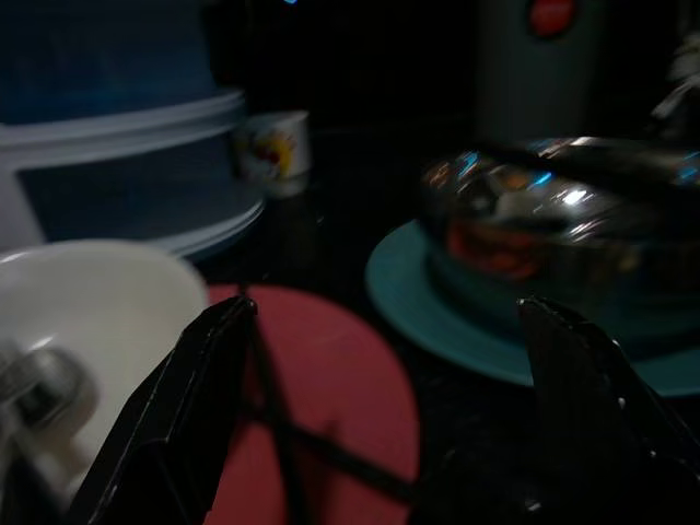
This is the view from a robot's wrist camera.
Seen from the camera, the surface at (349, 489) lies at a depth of 147 mm.
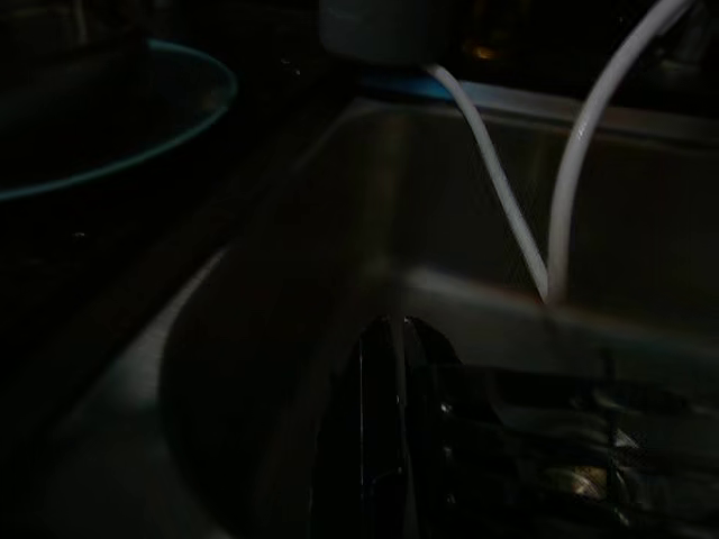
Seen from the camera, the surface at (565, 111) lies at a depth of 371 mm.
